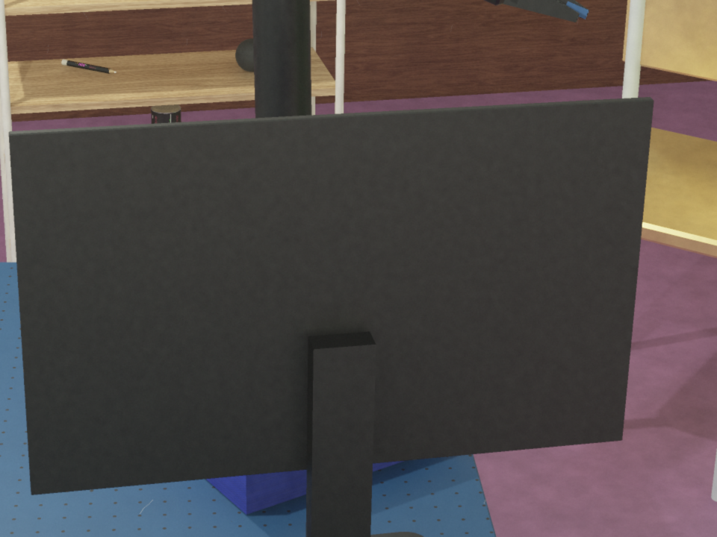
Question: The spot at pixel [190, 280]: less than 2.4 m from camera?
Answer: Yes

Question: Can you tell if the spot at pixel [619, 345] is closer to the camera than the spot at pixel [577, 93]?
Answer: Yes

Question: Where along the depth axis is the spot at pixel [500, 332], counting from the camera? [metres] Number only.
Answer: 1.66

Question: Could you estimate how far the spot at pixel [282, 416] is from the camera? [metres] Number only.
Answer: 1.65

Question: Using depth, how far is the spot at pixel [190, 280] from the spot at pixel [349, 236]? [metres] Number only.
Answer: 0.14

Question: Estimate the true distance between the spot at pixel [89, 170] and the spot at pixel [282, 416]. [metres] Number only.
Answer: 0.29

